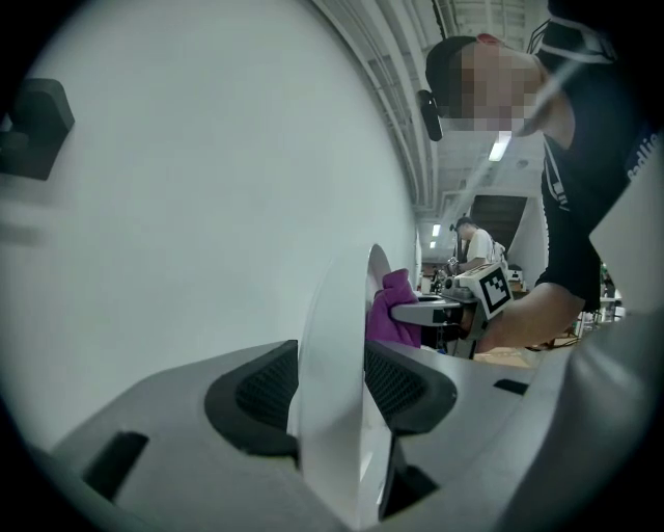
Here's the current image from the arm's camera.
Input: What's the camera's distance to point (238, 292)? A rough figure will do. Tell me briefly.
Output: I'd say 28 cm.
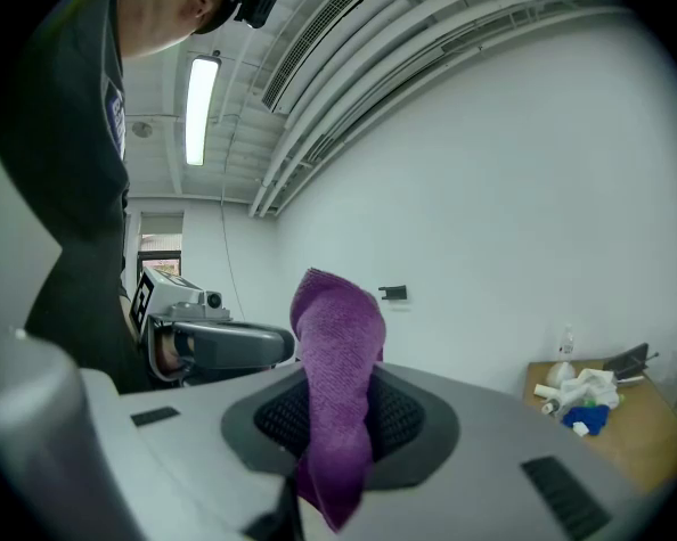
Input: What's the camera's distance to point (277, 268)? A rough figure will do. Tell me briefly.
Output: I'd say 270 cm.
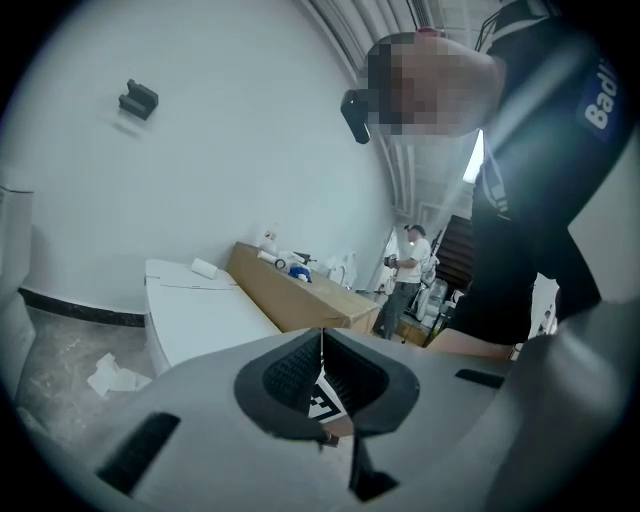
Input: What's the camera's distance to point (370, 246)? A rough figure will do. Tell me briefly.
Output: I'd say 283 cm.
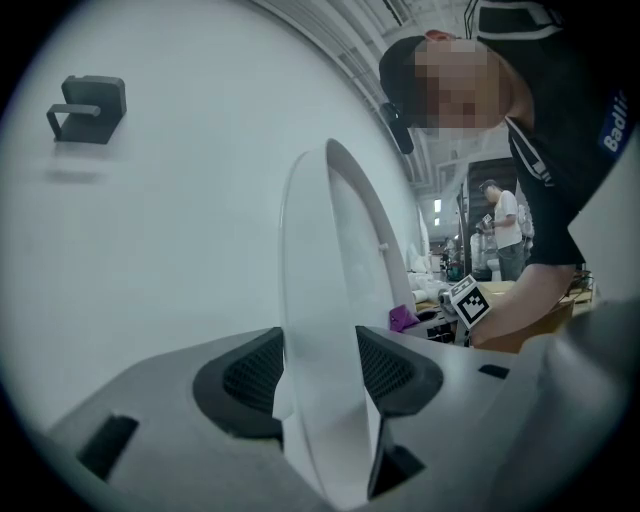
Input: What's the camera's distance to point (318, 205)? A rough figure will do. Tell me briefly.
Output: I'd say 11 cm.
